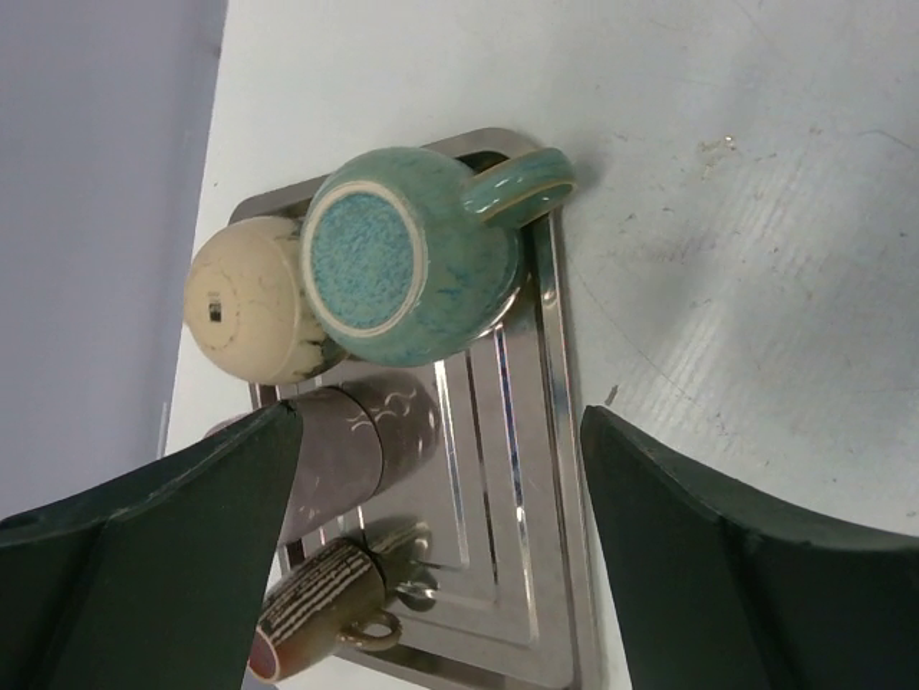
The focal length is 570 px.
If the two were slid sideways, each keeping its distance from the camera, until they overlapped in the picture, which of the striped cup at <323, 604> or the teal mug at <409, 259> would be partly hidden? The striped cup
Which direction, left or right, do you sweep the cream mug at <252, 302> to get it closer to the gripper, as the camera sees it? Right
